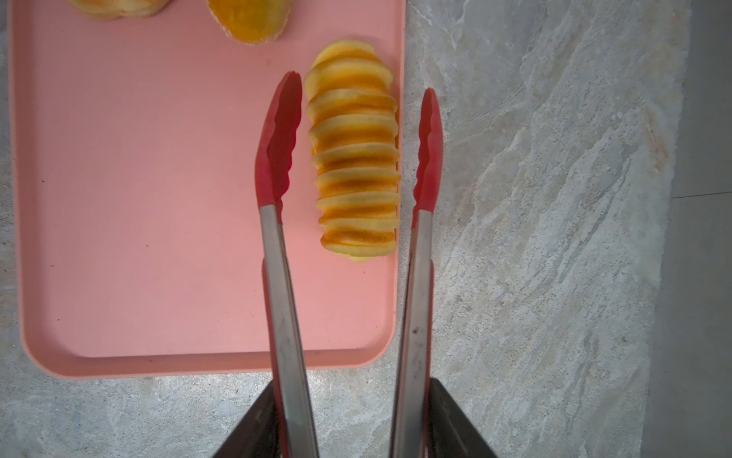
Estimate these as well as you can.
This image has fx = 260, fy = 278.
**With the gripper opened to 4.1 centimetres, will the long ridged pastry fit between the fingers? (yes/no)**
No.

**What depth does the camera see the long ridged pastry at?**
17.3 centimetres.

